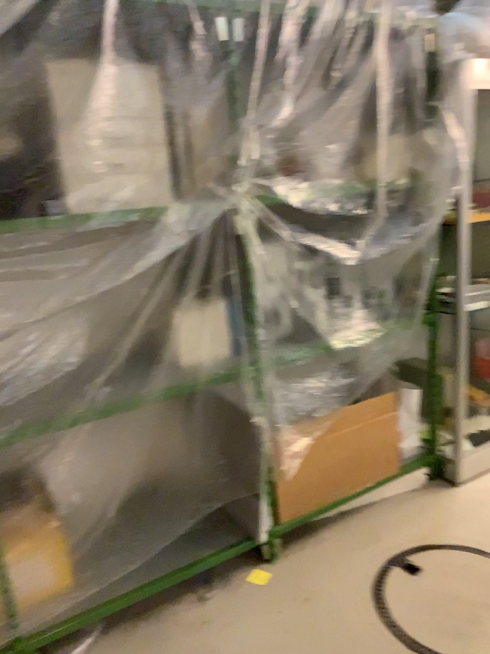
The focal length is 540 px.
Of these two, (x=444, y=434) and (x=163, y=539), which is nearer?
(x=163, y=539)

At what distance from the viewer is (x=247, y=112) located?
1.88 meters

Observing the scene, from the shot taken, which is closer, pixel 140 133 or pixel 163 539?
pixel 140 133

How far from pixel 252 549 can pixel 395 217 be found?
154 cm

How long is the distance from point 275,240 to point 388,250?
0.48 metres

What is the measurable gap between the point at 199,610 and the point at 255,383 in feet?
2.96

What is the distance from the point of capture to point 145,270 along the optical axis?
182cm

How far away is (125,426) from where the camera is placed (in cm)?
182

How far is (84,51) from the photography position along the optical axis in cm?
159

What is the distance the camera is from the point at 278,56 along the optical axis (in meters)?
1.87

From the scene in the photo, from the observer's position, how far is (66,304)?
163cm

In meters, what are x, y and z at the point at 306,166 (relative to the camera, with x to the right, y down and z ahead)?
(0.24, -0.59, 2.07)

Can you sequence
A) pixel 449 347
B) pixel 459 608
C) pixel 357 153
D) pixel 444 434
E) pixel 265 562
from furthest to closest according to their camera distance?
pixel 449 347, pixel 444 434, pixel 357 153, pixel 265 562, pixel 459 608

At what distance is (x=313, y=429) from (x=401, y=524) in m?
0.67

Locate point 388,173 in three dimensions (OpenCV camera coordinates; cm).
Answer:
(64, -65, 241)

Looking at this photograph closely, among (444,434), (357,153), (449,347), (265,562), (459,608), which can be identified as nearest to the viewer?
(459,608)

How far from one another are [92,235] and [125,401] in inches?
22.1

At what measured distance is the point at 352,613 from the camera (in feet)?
6.60

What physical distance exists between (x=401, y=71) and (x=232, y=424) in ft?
5.13

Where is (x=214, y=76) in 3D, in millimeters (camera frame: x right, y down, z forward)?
(-98, -811, 1809)

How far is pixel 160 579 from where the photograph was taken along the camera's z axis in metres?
2.09

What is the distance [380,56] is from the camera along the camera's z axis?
216cm

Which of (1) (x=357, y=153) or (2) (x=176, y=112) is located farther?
(1) (x=357, y=153)
